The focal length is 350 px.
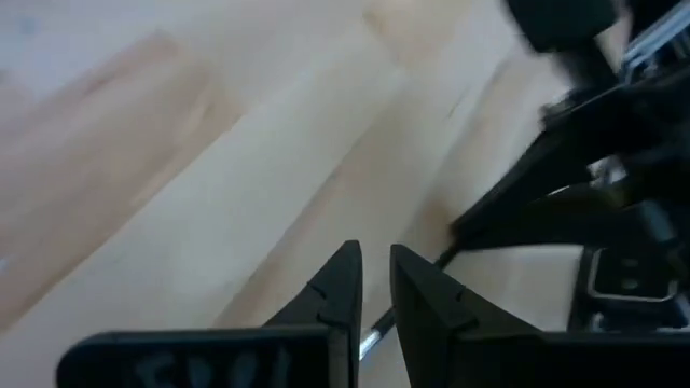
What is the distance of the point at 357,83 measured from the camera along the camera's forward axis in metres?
0.172

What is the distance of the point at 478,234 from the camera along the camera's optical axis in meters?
0.186

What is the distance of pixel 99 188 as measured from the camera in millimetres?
107

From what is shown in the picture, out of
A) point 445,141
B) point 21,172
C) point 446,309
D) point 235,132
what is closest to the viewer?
point 446,309

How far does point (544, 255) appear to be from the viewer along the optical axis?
22.7 cm

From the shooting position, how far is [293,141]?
0.146 metres

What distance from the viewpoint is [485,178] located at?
21.1cm

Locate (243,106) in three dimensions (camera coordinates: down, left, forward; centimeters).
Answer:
(-3.6, 4.2, 13.8)

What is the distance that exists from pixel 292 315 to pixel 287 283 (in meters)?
0.072

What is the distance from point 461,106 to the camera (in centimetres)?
21.3

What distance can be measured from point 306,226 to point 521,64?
22.3 centimetres

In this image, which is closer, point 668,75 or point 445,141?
point 668,75

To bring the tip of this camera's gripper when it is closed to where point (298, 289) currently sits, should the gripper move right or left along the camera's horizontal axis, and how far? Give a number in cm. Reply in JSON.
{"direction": "left", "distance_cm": 2.9}

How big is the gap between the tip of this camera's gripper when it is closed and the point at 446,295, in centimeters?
3.9

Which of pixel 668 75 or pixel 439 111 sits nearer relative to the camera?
pixel 668 75

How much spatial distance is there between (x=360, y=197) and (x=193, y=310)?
0.265 ft

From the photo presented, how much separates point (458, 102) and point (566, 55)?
74 millimetres

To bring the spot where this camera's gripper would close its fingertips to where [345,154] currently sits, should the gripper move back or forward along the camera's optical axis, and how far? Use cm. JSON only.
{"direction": "forward", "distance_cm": 4.9}

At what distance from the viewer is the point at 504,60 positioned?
251 millimetres

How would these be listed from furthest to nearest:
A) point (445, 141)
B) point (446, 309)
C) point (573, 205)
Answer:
point (445, 141), point (573, 205), point (446, 309)

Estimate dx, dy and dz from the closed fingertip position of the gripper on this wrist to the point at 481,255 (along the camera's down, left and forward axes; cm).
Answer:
(1.4, -6.4, 8.4)

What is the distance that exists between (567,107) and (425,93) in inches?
2.81

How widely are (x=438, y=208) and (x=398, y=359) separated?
77 millimetres

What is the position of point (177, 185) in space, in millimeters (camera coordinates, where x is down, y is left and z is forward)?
(-4, 59, 119)

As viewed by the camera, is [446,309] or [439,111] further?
[439,111]

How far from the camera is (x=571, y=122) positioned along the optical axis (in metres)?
0.148

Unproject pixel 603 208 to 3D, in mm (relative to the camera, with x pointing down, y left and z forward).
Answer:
(5, -113, 153)
